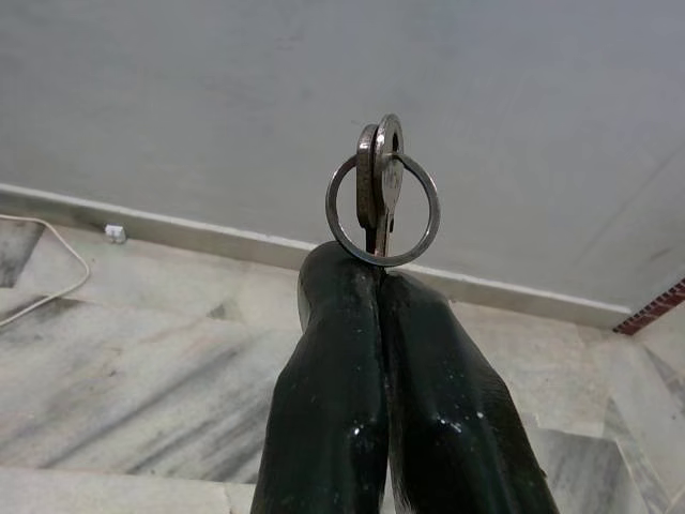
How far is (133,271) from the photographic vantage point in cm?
91.8

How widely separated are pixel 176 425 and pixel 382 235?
31.27 inches

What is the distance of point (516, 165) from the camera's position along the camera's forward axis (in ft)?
2.737

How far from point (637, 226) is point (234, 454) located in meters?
0.958

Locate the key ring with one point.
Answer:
(383, 208)

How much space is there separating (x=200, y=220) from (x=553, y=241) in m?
0.794

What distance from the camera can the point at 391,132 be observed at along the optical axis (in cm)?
8.7

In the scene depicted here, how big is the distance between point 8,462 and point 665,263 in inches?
54.24

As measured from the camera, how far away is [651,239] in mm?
957

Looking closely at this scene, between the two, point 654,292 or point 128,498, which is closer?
point 128,498

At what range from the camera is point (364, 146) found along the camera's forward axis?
83mm

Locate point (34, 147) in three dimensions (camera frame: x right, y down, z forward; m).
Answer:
(-0.594, -0.215, 0.817)

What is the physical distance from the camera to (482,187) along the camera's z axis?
866 millimetres

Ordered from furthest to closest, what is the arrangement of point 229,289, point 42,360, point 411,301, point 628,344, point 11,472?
point 628,344
point 229,289
point 42,360
point 11,472
point 411,301

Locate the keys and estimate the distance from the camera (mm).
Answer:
[383, 182], 87 mm

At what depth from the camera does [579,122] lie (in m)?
0.782

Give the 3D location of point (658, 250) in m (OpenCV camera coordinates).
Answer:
(0.736, -0.020, 0.981)

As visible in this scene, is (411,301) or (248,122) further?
(248,122)

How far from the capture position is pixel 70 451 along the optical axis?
69.3 centimetres
